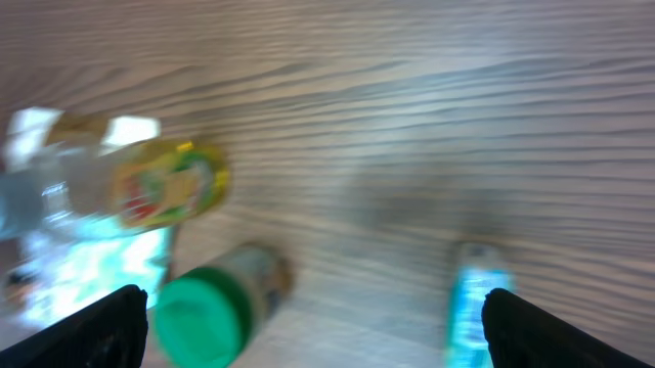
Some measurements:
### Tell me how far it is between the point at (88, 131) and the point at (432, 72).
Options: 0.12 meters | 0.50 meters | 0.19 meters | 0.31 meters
0.31 meters

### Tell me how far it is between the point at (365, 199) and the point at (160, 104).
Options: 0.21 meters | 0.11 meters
0.21 meters

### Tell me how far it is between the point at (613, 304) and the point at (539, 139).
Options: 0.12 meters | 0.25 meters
0.12 meters

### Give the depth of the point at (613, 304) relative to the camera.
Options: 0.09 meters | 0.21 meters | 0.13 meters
0.21 meters

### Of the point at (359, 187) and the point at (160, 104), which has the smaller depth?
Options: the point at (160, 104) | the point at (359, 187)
the point at (359, 187)

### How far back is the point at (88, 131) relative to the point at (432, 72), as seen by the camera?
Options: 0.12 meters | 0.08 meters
0.08 meters

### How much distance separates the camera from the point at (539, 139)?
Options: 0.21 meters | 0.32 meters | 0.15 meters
0.21 meters

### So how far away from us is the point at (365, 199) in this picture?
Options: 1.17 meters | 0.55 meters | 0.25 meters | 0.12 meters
0.25 meters

